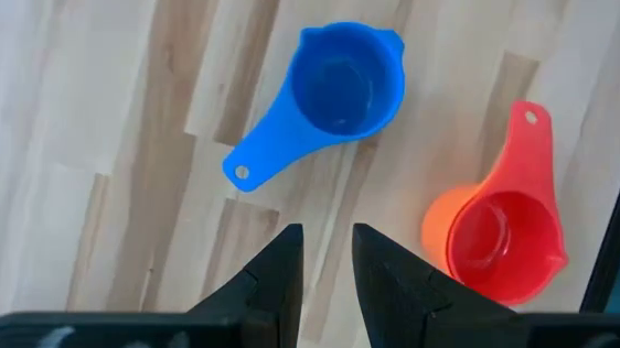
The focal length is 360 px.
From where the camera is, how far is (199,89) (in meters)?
0.269

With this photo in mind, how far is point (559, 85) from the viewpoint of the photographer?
29.6 cm

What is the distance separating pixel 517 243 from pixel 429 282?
0.812 ft

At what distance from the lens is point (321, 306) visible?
11.38 inches

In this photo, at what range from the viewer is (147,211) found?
0.888 feet

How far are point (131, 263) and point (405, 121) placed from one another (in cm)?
24.2

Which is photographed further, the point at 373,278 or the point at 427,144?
the point at 427,144

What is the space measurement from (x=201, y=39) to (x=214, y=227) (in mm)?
144

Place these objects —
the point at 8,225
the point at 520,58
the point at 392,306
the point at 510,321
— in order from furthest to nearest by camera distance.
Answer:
the point at 520,58 > the point at 8,225 > the point at 392,306 > the point at 510,321

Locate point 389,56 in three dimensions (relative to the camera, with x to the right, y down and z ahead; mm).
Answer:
(51, -76, 232)

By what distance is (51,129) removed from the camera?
26.0 centimetres

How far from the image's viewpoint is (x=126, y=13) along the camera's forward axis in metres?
0.261

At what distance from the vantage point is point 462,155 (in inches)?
11.50

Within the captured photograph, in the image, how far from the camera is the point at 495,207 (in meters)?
0.286

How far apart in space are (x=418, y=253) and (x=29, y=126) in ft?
1.041

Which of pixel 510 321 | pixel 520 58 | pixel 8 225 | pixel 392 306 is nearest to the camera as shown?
pixel 510 321

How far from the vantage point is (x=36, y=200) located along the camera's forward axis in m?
0.262

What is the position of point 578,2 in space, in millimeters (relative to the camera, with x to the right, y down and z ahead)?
(216, -138, 293)

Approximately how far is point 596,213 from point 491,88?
5.60 inches

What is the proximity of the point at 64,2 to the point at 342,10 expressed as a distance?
20.6 cm

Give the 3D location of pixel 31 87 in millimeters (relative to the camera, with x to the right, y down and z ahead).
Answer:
(-207, -64, 257)

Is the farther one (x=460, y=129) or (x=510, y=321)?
(x=460, y=129)
